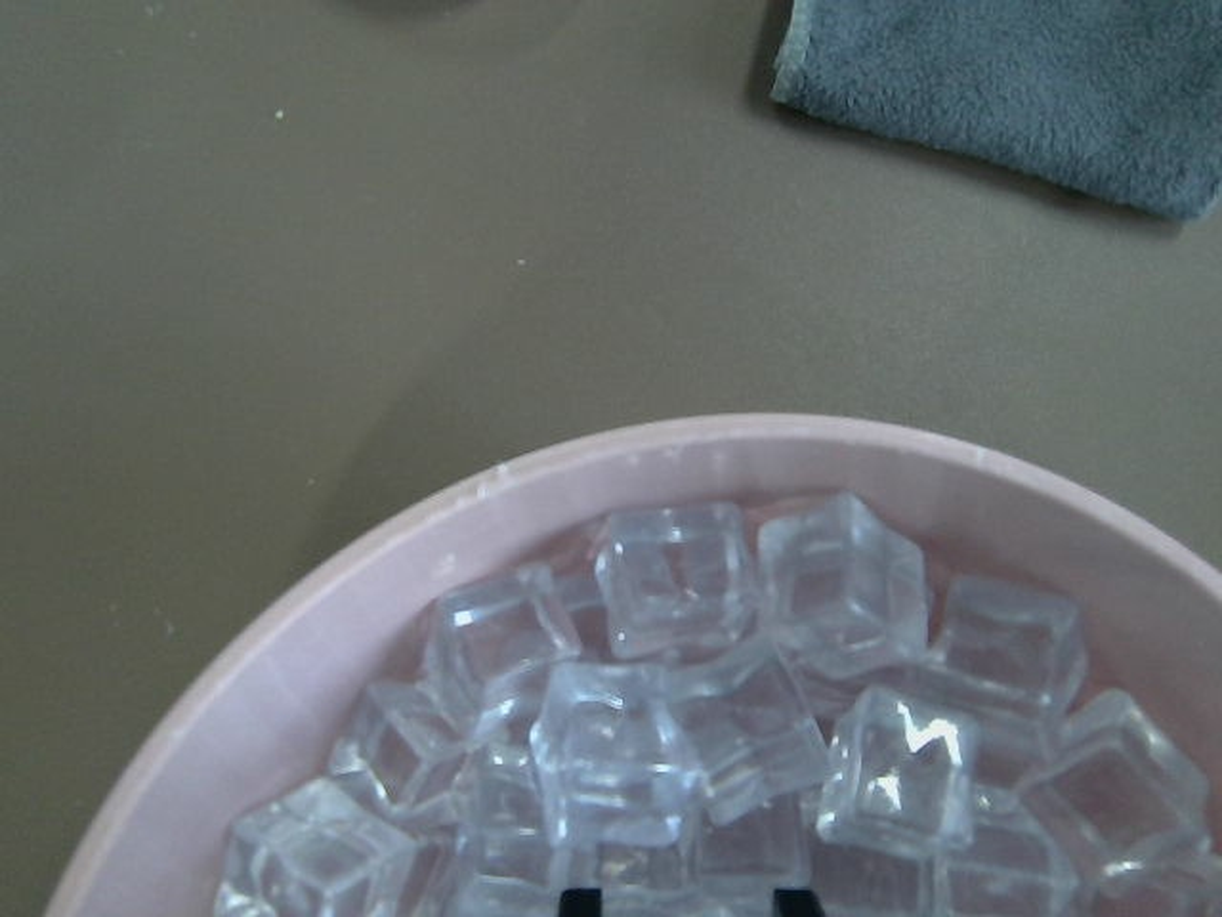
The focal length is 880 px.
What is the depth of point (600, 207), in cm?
23.5
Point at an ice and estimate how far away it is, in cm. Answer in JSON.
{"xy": [842, 574], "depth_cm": 14.6}
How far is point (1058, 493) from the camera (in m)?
0.126
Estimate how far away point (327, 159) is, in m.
0.233
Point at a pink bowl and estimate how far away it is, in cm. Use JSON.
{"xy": [252, 726], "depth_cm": 12.8}
